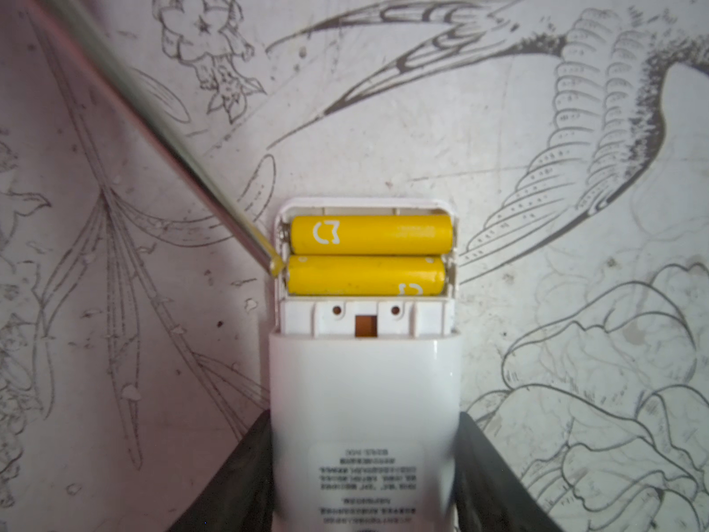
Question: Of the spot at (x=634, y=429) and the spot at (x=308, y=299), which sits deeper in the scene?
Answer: Looks like the spot at (x=634, y=429).

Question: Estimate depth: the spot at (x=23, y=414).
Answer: 9.9 cm from the camera.

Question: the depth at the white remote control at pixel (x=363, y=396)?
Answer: 8.0 cm, roughly.

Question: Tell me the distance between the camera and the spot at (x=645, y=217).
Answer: Depth: 9.3 cm.

